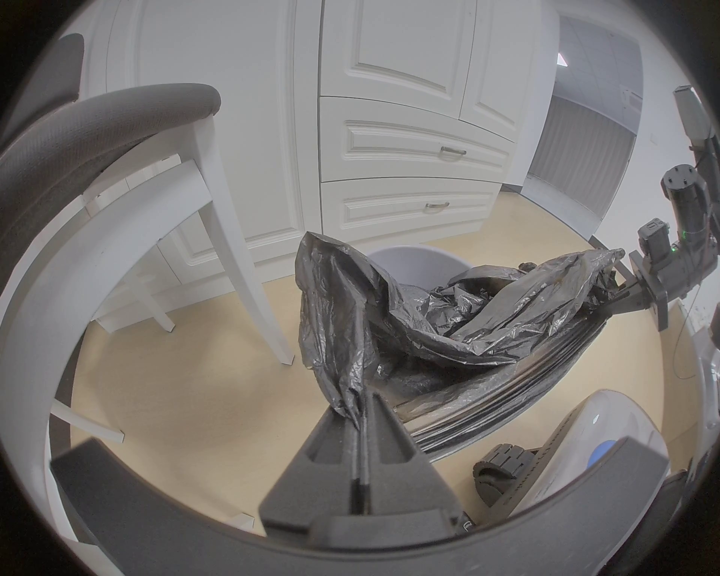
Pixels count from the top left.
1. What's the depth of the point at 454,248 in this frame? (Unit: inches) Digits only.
28.9
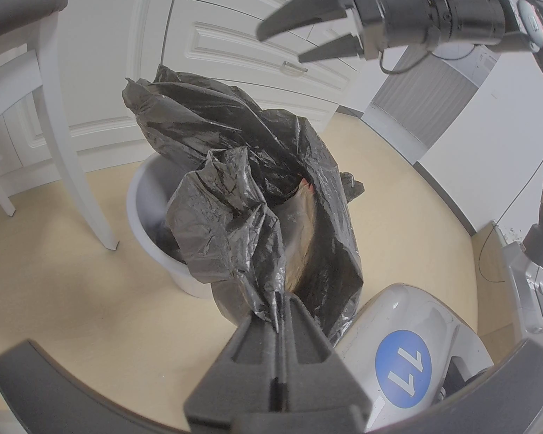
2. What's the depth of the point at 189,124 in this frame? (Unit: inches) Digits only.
4.9
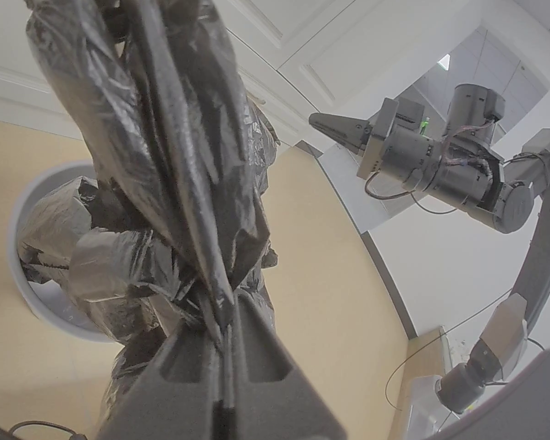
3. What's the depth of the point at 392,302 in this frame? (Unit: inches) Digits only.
88.4
